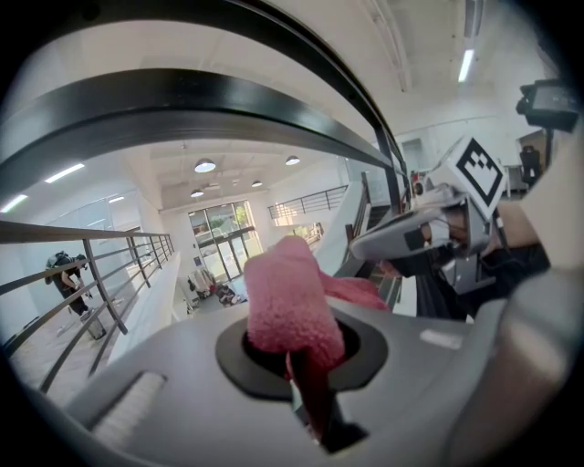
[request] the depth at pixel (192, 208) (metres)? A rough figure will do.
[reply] About 5.7m.
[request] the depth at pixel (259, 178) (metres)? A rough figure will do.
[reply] About 7.1m.
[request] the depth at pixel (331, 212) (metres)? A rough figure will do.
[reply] About 5.5m.
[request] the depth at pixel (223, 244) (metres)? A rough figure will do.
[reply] About 6.8m.
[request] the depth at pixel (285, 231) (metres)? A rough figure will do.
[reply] About 8.2m.
